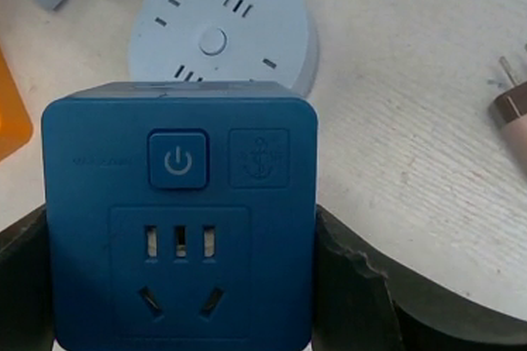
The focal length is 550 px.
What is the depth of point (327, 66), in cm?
29.7
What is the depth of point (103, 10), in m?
0.349
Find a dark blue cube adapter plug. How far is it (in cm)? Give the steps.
Pixel: (179, 183)
Endpoints: (48, 218), (314, 218)
Span in pixels = 314 − 48 = 266 px
Physical span ≈ 5.7 cm
Depth = focal length × physical span ÷ span in pixels = 550 × 5.7 ÷ 266 = 11.8 cm
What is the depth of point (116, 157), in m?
0.117
